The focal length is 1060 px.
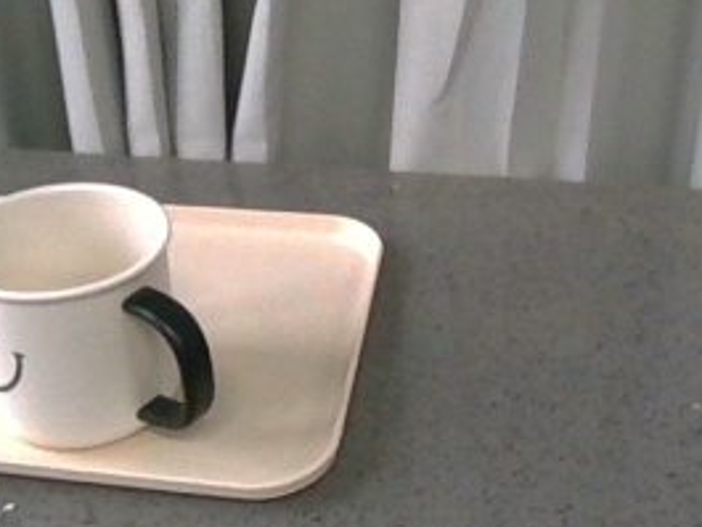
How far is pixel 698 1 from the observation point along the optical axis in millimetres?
613

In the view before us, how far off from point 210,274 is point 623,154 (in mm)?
278

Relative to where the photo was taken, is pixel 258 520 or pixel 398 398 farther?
pixel 398 398

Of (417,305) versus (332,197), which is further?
(332,197)

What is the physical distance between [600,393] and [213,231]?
248 millimetres

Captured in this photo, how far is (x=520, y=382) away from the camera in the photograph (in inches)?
19.64

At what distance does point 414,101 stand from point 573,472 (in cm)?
28.6

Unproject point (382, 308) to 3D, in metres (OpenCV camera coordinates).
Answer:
(0.017, 0.024, 0.553)

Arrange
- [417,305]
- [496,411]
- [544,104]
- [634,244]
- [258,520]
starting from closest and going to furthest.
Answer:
[258,520]
[496,411]
[417,305]
[634,244]
[544,104]

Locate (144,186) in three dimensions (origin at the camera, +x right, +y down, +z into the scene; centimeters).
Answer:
(-13.2, -4.9, 67.4)

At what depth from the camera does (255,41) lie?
0.648 meters

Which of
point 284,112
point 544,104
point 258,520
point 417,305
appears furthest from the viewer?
point 284,112

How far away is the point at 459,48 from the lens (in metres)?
0.617

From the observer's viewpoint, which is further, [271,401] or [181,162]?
[181,162]

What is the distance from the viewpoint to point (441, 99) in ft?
2.121

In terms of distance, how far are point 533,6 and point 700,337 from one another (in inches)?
8.13

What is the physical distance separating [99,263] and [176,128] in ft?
0.772

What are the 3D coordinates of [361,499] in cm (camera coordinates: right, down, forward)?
(0.4, 9.7, 43.4)

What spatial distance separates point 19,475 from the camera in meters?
0.447

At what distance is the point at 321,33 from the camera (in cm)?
65.7

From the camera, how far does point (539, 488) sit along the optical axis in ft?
1.437

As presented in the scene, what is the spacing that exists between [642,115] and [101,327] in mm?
388

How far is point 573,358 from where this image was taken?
0.515m
